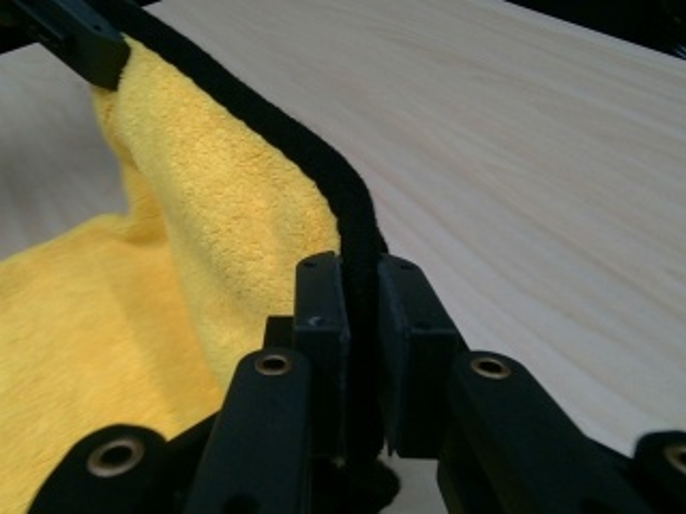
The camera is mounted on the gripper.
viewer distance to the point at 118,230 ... 0.23 m.
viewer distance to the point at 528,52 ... 0.35 m.
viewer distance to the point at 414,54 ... 0.36 m.
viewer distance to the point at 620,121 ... 0.29 m.
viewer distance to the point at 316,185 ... 0.11 m.
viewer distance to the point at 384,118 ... 0.30 m.
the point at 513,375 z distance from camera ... 0.07 m.
